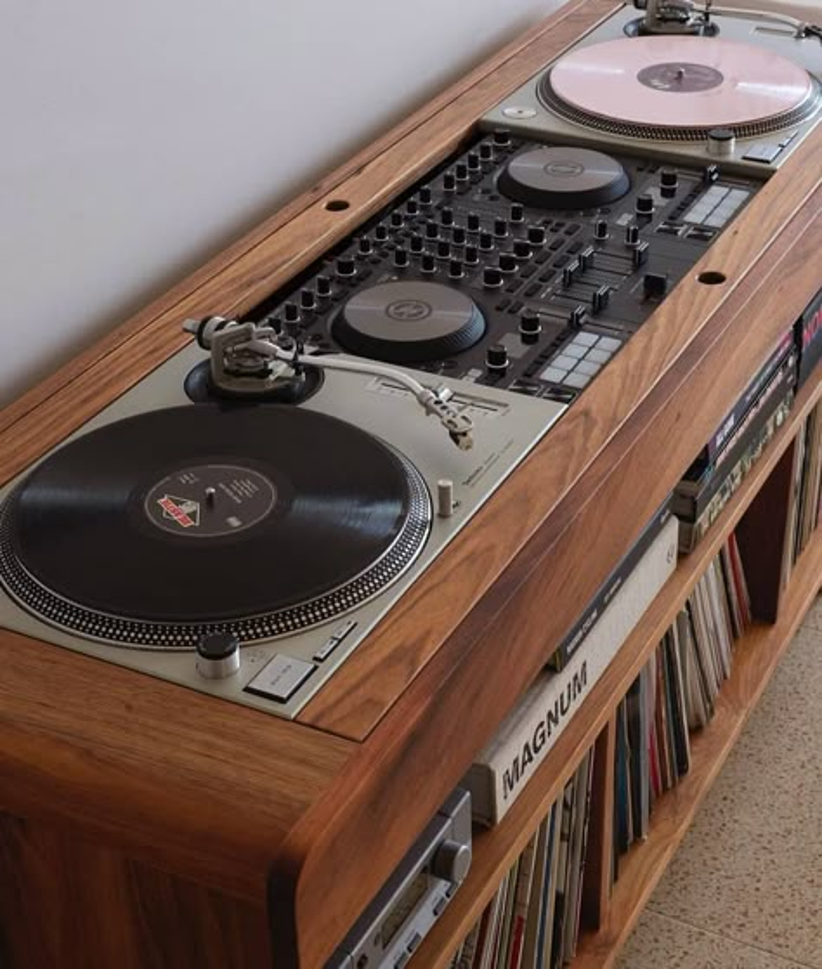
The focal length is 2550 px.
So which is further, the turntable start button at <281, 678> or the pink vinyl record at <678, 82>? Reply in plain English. Farther: the pink vinyl record
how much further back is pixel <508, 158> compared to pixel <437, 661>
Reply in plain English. Looks like 0.67 metres.
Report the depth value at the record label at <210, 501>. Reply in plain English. Depth: 1.99 metres.
